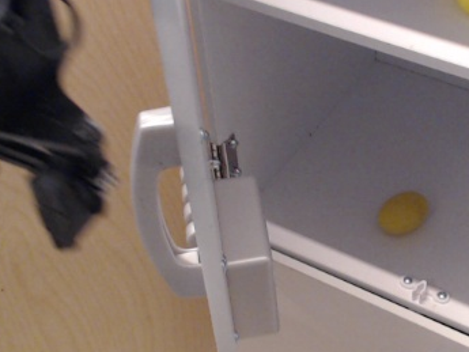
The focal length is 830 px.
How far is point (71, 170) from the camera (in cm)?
30.1
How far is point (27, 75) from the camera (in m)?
0.300
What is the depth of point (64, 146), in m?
0.287
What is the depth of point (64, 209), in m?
0.308
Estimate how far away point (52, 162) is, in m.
0.300
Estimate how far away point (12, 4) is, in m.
0.279
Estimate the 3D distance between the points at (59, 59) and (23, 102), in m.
0.025
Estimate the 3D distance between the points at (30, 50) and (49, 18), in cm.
1.4
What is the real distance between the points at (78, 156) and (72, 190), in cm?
1.4
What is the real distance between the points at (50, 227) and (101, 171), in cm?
3.9
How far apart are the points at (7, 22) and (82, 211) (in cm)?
8.7
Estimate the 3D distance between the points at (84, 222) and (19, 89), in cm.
6.7
